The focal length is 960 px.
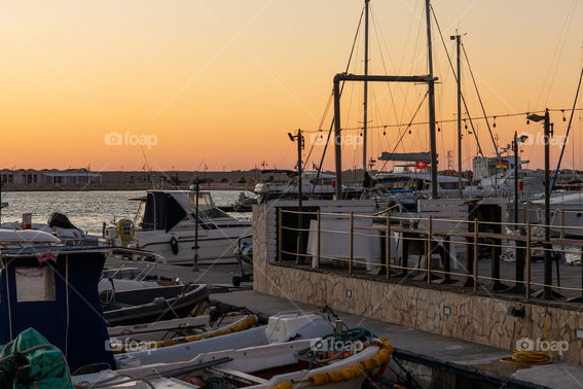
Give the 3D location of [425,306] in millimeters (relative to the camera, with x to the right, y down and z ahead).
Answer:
(2233, 1862, 16114)

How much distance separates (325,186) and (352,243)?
4644 cm

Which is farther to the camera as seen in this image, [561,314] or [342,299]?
[342,299]

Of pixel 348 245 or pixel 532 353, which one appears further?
pixel 348 245

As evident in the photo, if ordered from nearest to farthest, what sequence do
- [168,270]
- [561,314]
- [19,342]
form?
[19,342]
[561,314]
[168,270]

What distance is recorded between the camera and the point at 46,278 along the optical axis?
13.3 meters

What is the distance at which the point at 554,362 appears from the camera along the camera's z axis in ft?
42.7

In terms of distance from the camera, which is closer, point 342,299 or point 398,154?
point 342,299

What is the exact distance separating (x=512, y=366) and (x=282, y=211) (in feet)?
30.2

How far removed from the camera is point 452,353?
14.1 metres

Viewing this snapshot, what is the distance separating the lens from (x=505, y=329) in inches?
561

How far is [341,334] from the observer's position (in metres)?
13.7

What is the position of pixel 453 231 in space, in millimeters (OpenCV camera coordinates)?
(3406, 766, 20159)

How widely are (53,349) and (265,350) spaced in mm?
3588

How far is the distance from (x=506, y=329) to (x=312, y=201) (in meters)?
7.70

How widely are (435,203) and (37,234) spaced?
10136 millimetres

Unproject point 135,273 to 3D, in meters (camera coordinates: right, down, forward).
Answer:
(-4.08, 2.05, 25.40)

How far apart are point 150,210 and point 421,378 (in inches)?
962

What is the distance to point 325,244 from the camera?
20.2 m

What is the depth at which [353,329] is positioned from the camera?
1375cm

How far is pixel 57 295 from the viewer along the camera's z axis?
13371 mm

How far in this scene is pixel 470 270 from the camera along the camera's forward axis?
18.7 metres

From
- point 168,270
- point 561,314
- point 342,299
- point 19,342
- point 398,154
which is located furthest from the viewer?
point 398,154
